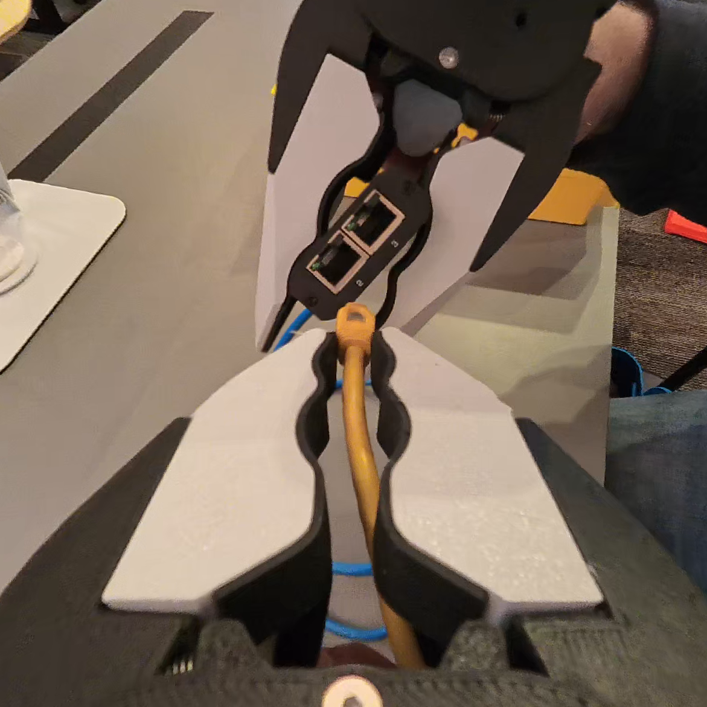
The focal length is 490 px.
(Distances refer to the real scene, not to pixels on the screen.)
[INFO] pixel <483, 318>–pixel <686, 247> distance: 129.4 centimetres
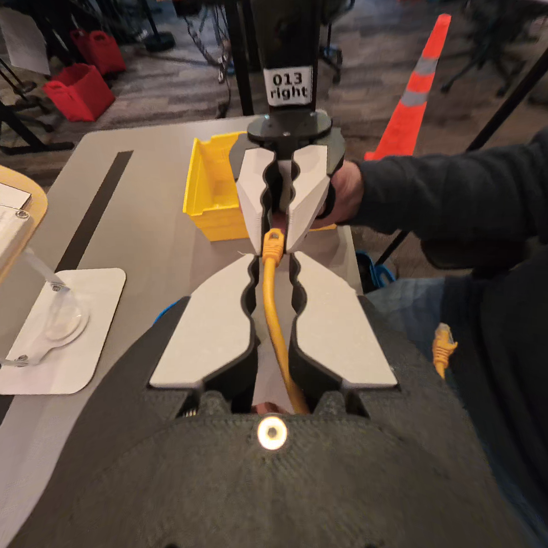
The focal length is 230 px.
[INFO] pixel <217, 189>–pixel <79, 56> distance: 334.3 centimetres
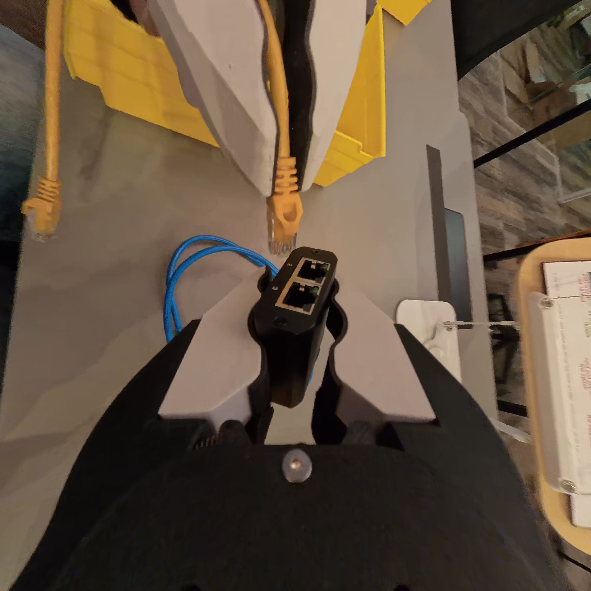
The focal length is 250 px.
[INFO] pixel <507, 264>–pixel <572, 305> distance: 244.2 centimetres
